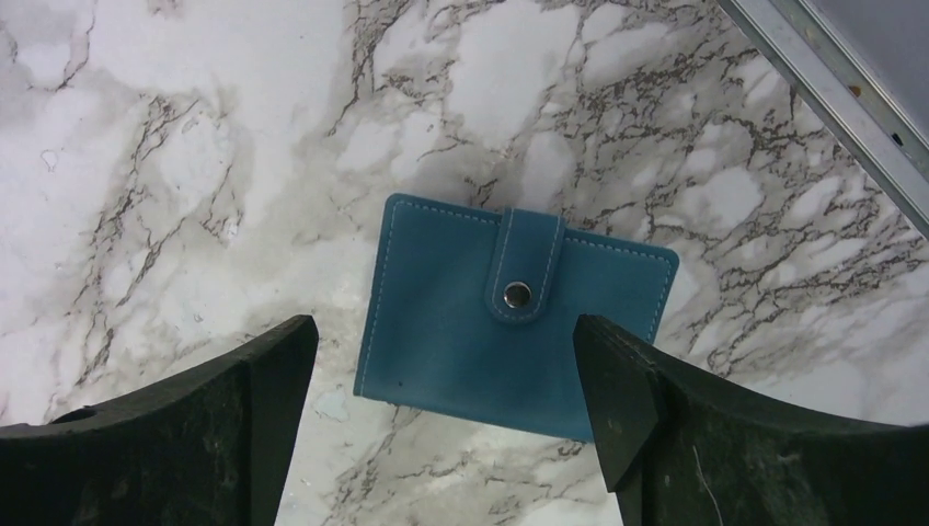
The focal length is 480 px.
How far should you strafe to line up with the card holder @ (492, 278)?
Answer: 0.6 inches right
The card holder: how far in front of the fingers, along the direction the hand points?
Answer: 0.8 inches
